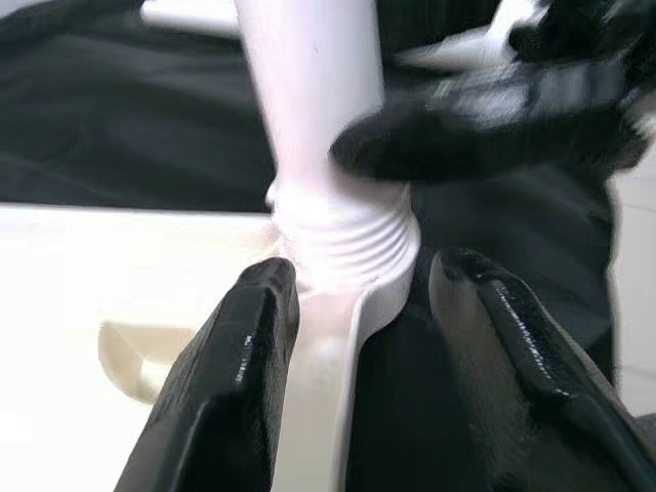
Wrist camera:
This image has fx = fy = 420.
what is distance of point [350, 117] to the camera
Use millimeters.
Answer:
120 mm
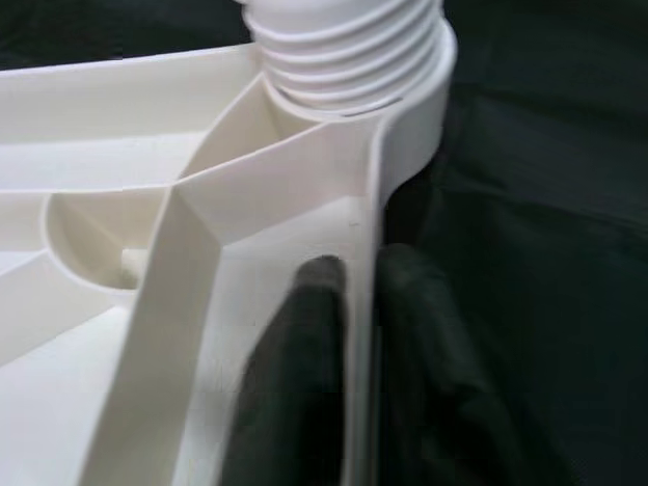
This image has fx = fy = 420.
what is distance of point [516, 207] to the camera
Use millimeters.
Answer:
124 mm
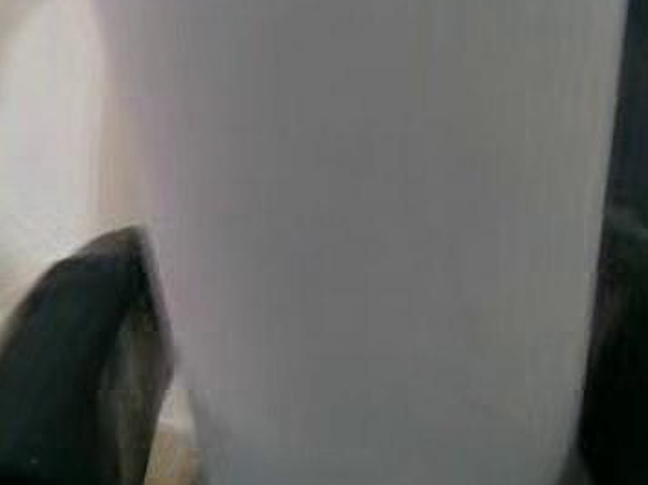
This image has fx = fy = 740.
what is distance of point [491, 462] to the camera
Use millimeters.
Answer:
65 mm
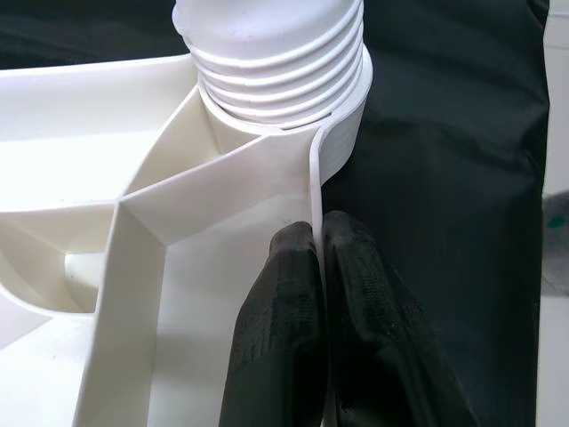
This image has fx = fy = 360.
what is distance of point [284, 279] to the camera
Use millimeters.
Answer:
67 mm
